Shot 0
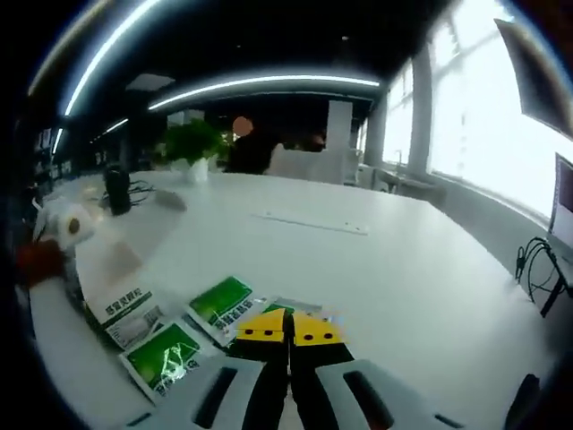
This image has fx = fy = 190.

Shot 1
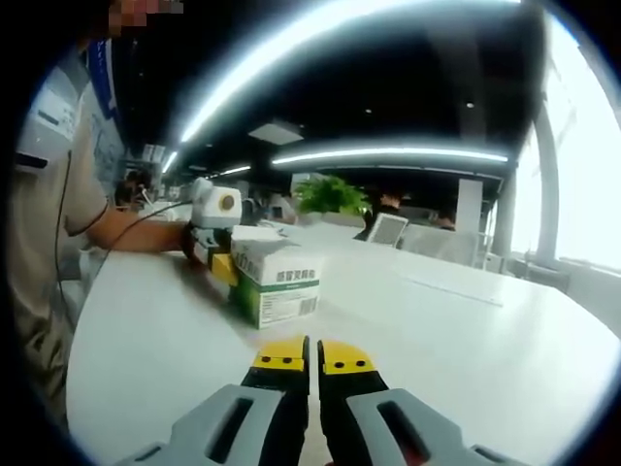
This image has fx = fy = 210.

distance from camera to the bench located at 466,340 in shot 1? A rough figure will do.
0.18m
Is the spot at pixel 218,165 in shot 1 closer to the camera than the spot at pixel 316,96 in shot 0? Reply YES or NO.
NO
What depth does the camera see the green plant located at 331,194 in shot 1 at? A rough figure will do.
0.89m
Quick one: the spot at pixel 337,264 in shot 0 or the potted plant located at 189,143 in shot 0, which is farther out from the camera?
The potted plant located at 189,143 in shot 0
